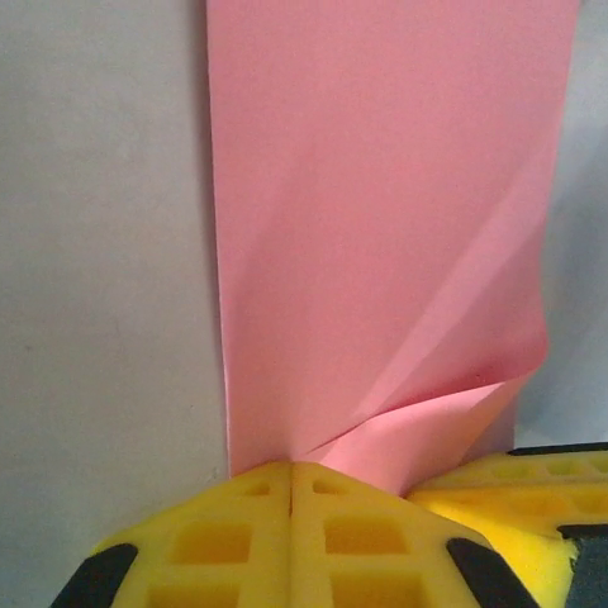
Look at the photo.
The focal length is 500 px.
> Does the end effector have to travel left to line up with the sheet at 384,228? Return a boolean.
false
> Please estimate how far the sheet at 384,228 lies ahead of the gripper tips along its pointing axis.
1.9cm along the approach axis.
